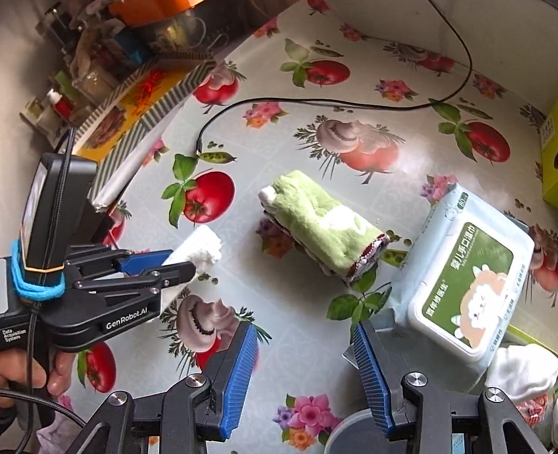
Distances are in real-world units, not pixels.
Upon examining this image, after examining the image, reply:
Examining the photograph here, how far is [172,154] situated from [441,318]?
36.5 centimetres

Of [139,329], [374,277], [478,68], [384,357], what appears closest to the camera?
[384,357]

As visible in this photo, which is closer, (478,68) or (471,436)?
(471,436)

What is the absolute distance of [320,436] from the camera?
0.581 ft

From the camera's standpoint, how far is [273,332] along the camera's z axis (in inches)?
8.89

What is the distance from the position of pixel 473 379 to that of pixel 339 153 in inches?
9.93

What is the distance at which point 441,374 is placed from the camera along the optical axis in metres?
0.137

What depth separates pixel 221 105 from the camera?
36.2 cm

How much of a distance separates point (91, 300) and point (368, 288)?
8.46 inches

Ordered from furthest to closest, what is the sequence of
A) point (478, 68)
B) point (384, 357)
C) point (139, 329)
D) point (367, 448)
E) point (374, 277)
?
point (478, 68), point (139, 329), point (374, 277), point (367, 448), point (384, 357)

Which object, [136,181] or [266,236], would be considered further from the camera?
[136,181]

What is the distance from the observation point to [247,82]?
367 millimetres

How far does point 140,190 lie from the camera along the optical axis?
34.3 centimetres

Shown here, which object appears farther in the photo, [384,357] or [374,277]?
[374,277]

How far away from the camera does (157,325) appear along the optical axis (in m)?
0.256

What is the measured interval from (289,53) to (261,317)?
1.283 ft

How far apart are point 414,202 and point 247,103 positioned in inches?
10.32

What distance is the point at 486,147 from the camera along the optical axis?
0.254 metres

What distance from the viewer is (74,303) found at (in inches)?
4.87

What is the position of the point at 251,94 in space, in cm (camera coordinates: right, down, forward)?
(-4.3, -19.7, 36.6)

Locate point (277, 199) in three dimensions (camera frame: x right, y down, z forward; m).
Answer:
(-0.001, -0.023, 0.232)

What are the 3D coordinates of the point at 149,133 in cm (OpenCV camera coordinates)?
(-22.3, -16.4, 40.9)

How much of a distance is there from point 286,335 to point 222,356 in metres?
0.144
